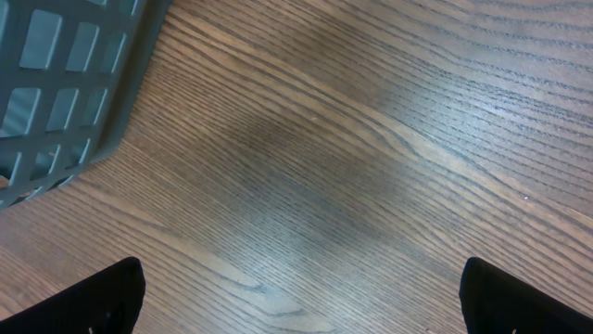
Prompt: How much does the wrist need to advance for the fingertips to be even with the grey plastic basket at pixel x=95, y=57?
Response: Roughly 11.1 centimeters

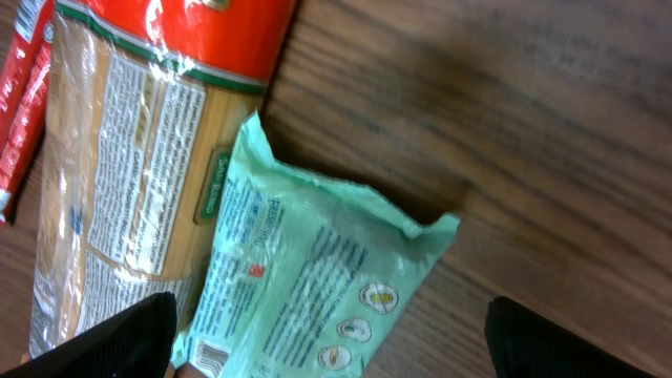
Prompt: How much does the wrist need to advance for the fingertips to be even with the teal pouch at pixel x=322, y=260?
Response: Roughly 1.9 centimeters

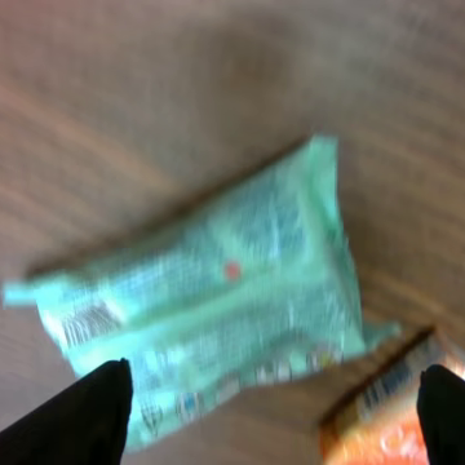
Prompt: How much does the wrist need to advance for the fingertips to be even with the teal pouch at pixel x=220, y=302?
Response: Roughly 6.1 centimeters

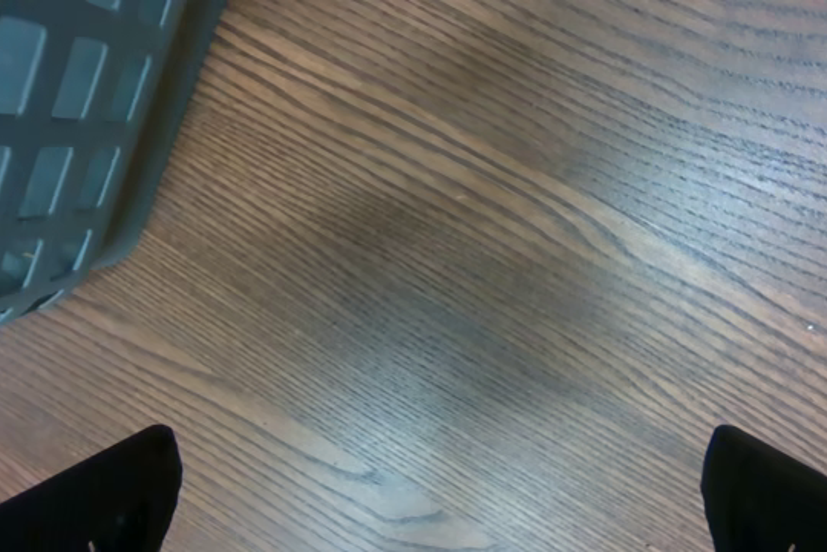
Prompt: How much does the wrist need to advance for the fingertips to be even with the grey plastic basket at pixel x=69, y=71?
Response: Roughly 10.3 centimeters

